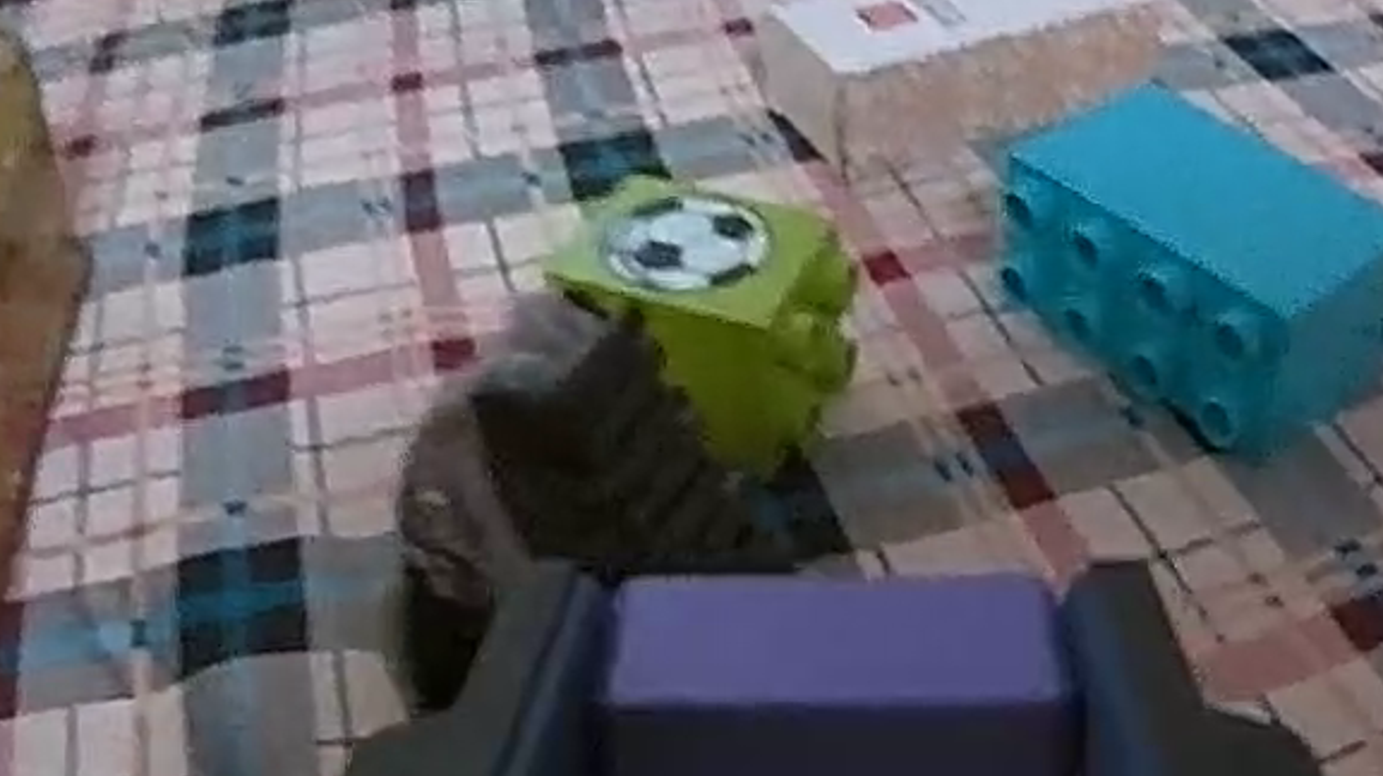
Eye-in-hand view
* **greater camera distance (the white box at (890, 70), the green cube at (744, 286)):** white box
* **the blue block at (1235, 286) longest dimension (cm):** 7.5
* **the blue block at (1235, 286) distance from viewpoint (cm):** 22.4
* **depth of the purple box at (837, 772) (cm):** 10.8
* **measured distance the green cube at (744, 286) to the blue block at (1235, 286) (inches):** 3.0
